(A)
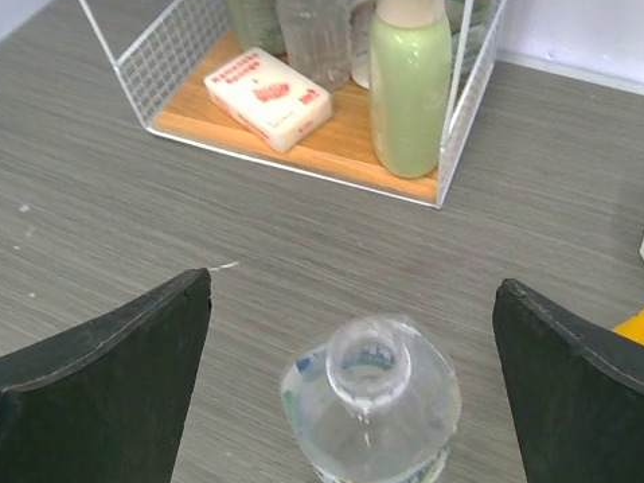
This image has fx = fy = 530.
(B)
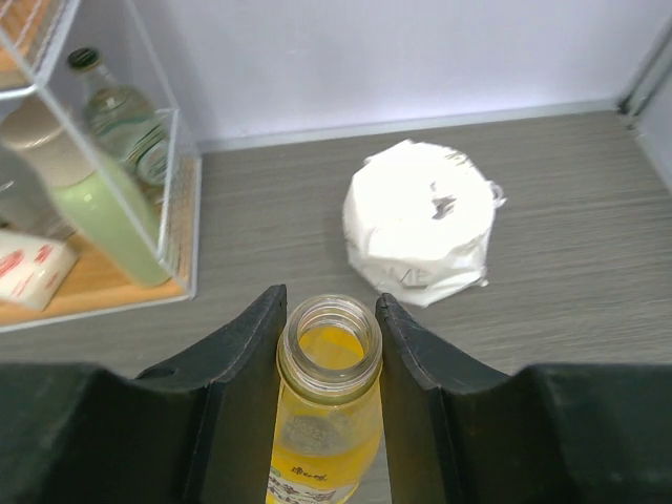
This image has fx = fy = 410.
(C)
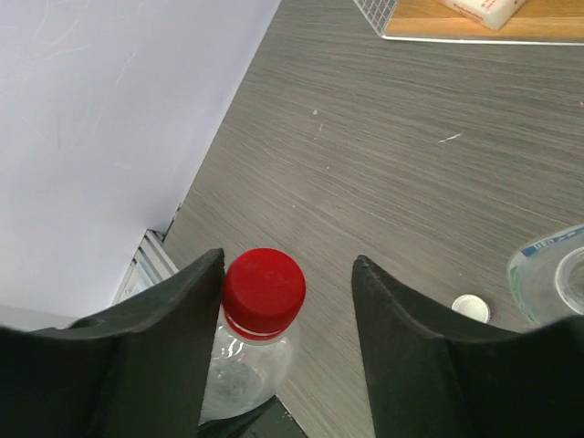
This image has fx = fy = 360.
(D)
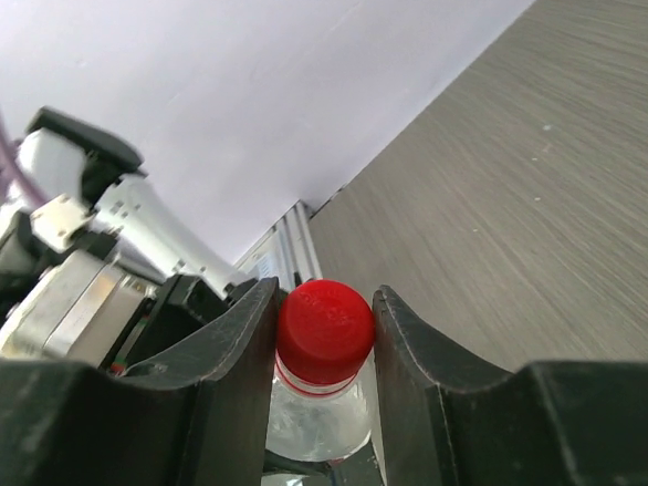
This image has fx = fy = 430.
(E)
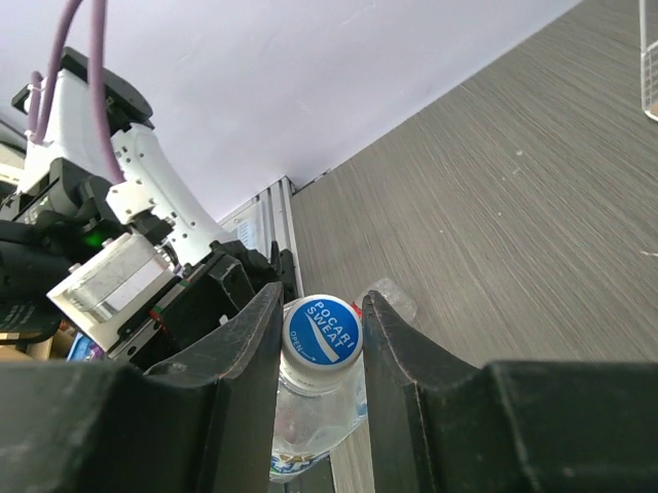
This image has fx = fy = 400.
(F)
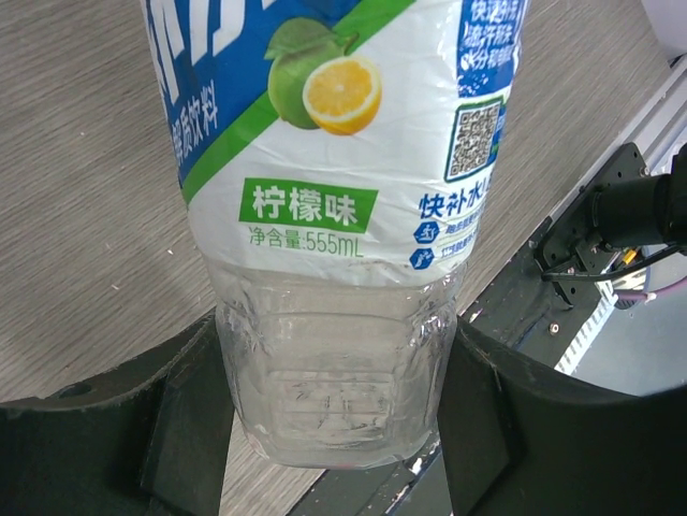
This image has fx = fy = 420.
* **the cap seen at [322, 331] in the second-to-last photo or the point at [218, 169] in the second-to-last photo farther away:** the point at [218, 169] in the second-to-last photo
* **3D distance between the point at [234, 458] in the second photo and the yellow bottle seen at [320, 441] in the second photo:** 7.4 centimeters
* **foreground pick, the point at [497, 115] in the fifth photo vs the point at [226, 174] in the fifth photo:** the point at [497, 115] in the fifth photo
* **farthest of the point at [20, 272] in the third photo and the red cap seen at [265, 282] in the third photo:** the point at [20, 272] in the third photo
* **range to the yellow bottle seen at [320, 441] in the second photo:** 14.3 centimeters
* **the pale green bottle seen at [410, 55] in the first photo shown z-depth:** 35.0 centimeters
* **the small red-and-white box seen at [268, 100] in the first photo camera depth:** 47.8 centimeters
